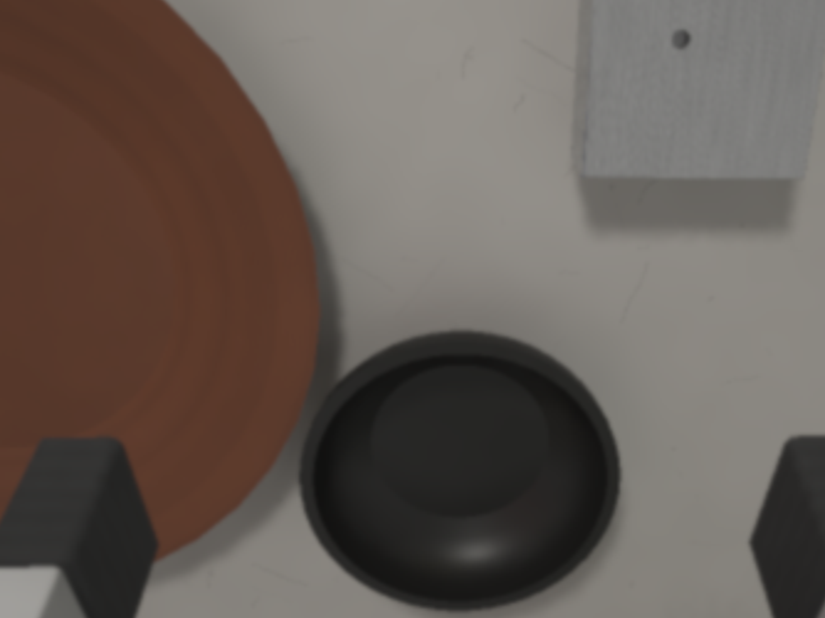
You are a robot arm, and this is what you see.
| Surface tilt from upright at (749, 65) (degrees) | 90 |
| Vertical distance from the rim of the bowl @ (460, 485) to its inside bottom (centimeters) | 2.7 |
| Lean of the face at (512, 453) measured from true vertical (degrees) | 90 |
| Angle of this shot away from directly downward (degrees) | 24 |
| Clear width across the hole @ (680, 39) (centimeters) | 0.6 |
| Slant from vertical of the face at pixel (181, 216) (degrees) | 73 |
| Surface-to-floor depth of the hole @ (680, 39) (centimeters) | 0.6 |
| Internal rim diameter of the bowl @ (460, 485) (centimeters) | 10.7 |
